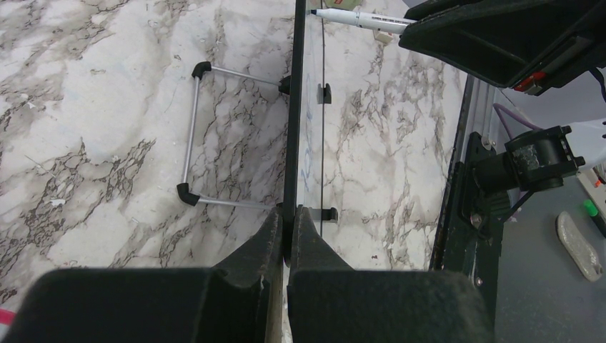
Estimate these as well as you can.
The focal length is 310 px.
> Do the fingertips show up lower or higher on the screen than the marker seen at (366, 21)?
lower
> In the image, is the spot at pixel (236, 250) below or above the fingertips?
below
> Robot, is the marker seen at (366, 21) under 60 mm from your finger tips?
no
